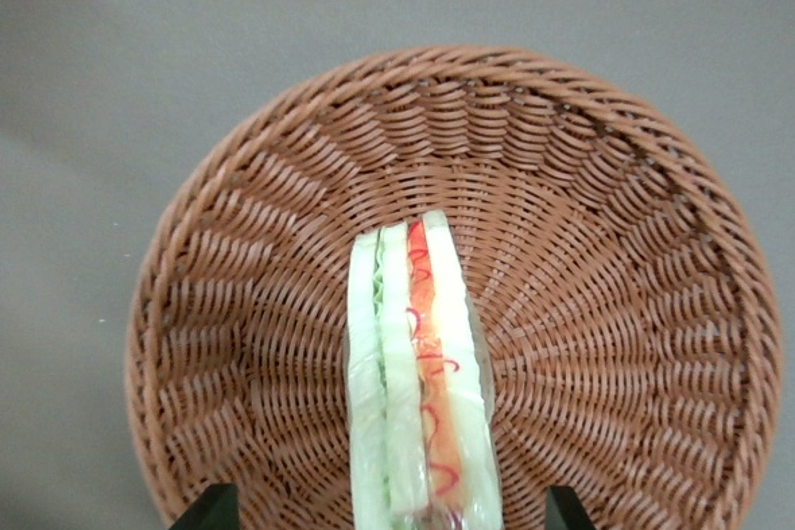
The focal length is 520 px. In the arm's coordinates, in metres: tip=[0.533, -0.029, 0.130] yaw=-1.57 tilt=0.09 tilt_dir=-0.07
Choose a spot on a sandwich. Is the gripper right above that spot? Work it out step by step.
Sandwich: pixel (417, 402)
Spot straight below the gripper: (396, 493)
Offset right in the image ≈ 0.006 m
Offset up in the image ≈ 0.025 m
Image right, in the arm's axes = (cos(yaw), sin(yaw)) = (cos(-1.57), sin(-1.57)) = (0.001, -1.000)
Image up, in the arm's axes = (-sin(yaw), cos(yaw)) = (1.000, 0.001)
Move = offset right · image right + offset up · image up = 0.006 · (0.001, -1.000) + 0.025 · (1.000, 0.001) = (0.025, -0.006) m
New position = tip + move = (0.533, -0.029) + (0.025, -0.006) = (0.558, -0.035) m
Length of the move = √(0.025² + (-0.006)²) = 0.026 m
Lined up (within 0.02 m)? 0.026 ≥ 0.02, so no
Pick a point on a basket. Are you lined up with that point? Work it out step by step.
Basket: pixel (620, 265)
Spot straight below the gripper: (396, 493)
Offset right in the image ≈ 0.109 m
Offset up in the image ≈ 0.075 m
Image right, in the arm's axes = (cos(yaw), sin(yaw)) = (cos(-1.57), sin(-1.57)) = (0.001, -1.000)
Image up, in the arm's axes = (-sin(yaw), cos(yaw)) = (1.000, 0.001)
Move = offset right · image right + offset up · image up = 0.109 · (0.001, -1.000) + 0.075 · (1.000, 0.001) = (0.075, -0.109) m
New position = tip + move = (0.533, -0.029) + (0.075, -0.109) = (0.608, -0.138) m
Length of the move = √(0.075² + (-0.109)²) = 0.132 m
Lined up (within 0.02 m)? 0.132 ≥ 0.02, so no
